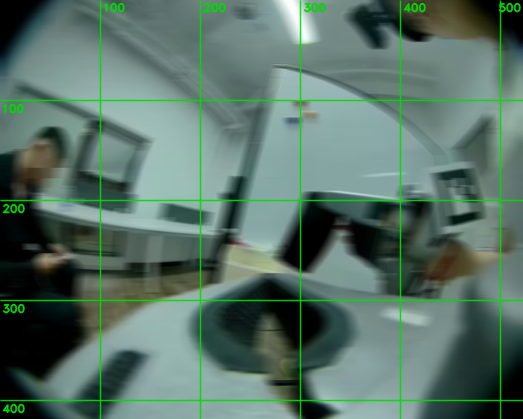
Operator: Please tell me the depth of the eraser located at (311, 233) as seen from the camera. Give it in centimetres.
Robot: 16.5 cm
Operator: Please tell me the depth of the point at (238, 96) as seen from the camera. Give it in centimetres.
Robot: 215.4 cm
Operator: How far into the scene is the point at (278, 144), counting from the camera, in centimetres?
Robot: 37.0 cm
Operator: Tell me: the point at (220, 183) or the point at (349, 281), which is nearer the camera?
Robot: The point at (349, 281)
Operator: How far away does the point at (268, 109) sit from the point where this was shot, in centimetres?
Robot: 38.2 cm
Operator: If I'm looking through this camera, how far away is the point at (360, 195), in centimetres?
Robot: 12.1 cm
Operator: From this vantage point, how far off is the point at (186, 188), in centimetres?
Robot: 198.2 cm
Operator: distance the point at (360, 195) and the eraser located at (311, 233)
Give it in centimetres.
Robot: 7.6 cm
